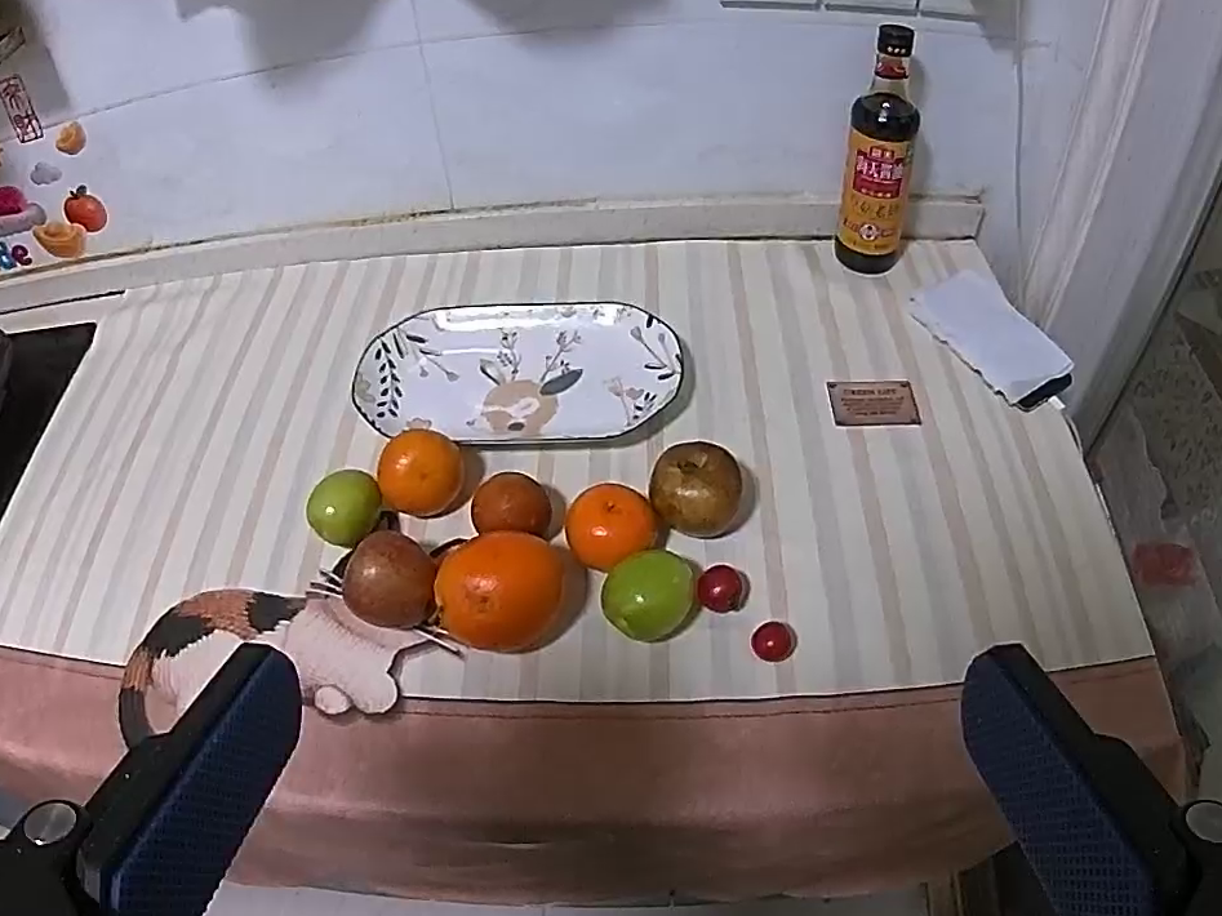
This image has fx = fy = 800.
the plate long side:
28.7 cm
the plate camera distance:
69.2 cm
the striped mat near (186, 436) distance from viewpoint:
65.0 cm
